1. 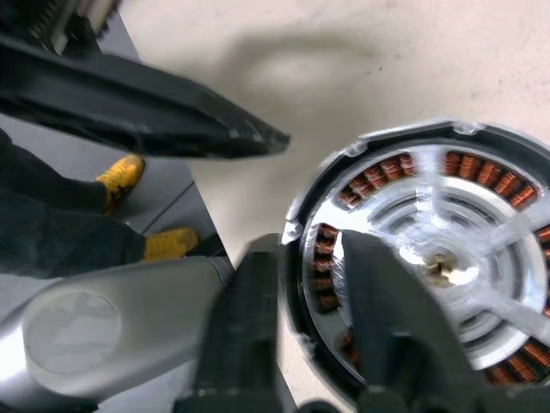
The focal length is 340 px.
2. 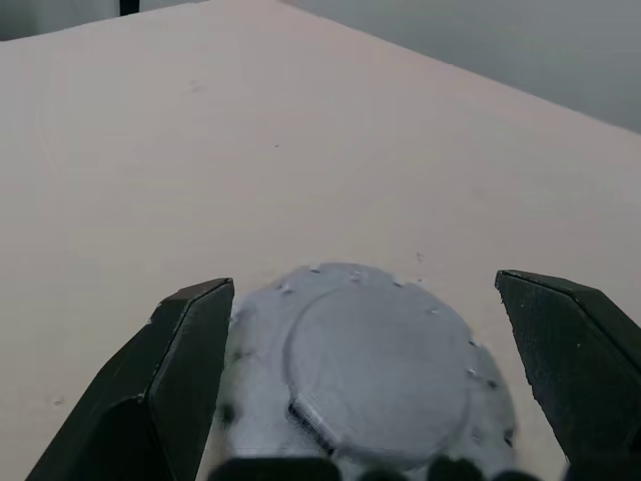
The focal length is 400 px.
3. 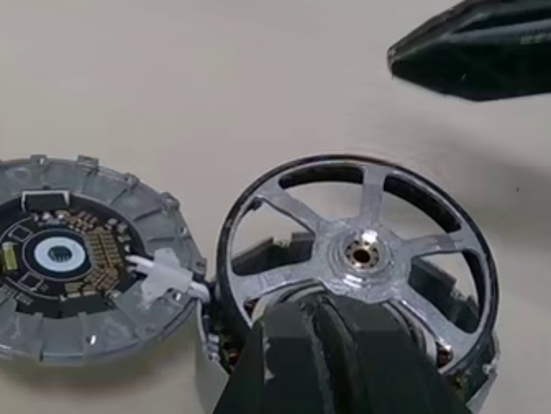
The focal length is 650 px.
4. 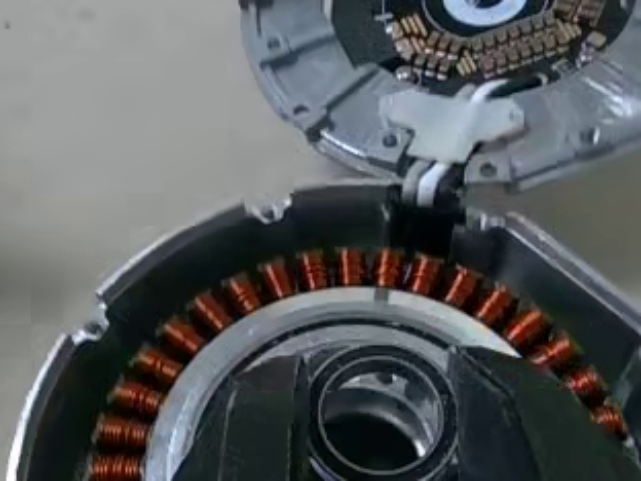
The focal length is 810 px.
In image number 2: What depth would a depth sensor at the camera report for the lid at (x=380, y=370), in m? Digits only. 0.096
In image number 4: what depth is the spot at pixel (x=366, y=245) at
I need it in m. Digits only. 0.136
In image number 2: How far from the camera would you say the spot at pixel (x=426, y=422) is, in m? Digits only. 0.089
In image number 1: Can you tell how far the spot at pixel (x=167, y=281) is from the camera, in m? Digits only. 0.269
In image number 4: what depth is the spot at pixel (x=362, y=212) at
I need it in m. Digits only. 0.134
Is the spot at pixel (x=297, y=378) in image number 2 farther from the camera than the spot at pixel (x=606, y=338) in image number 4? no
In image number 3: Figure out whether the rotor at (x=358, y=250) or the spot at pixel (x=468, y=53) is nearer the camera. rotor at (x=358, y=250)
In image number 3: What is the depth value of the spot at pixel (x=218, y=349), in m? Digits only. 0.168
